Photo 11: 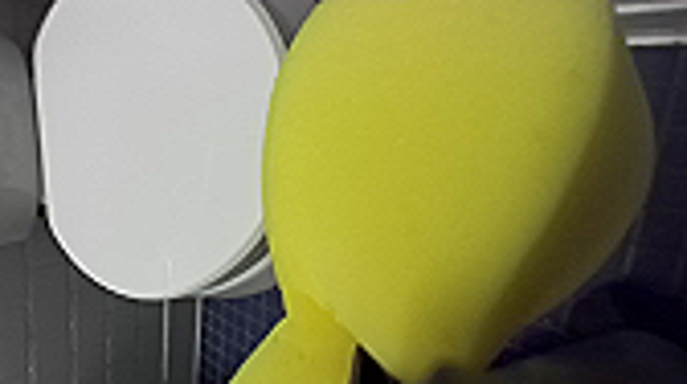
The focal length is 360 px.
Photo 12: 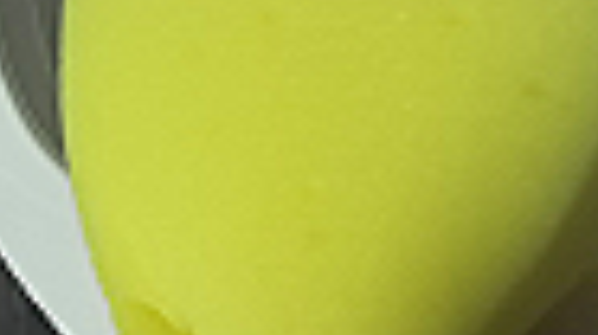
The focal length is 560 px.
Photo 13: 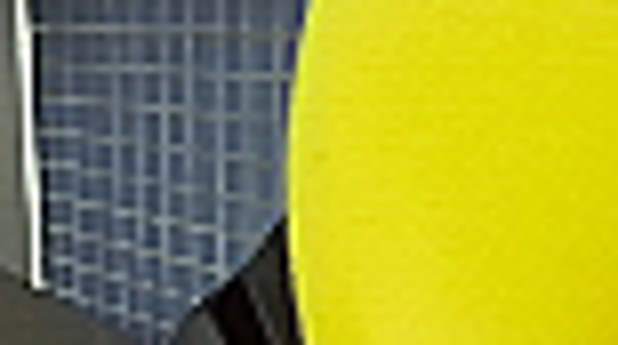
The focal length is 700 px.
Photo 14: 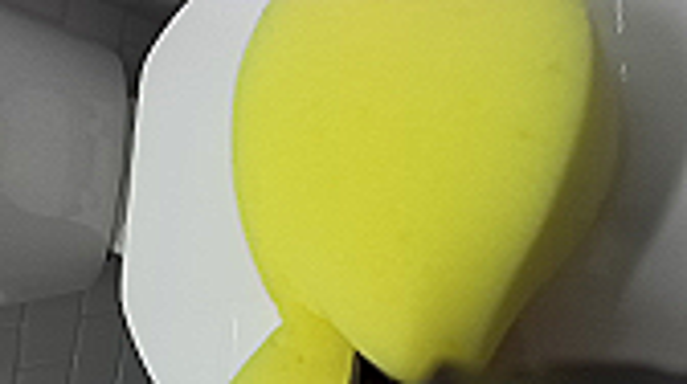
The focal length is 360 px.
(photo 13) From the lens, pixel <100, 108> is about 1101 millimetres away.
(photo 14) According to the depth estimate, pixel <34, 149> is 365 millimetres from the camera.
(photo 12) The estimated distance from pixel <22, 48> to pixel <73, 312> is 141 millimetres.
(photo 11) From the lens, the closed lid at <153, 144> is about 335 millimetres away.
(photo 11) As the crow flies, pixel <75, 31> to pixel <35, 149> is 197 millimetres.
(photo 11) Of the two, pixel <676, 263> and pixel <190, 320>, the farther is pixel <190, 320>.
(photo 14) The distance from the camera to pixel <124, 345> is 696 millimetres.
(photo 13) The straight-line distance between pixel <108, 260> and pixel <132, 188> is 135 millimetres.
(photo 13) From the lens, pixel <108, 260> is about 1126 millimetres away.
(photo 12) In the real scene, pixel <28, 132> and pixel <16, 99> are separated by 20 millimetres, point to point.
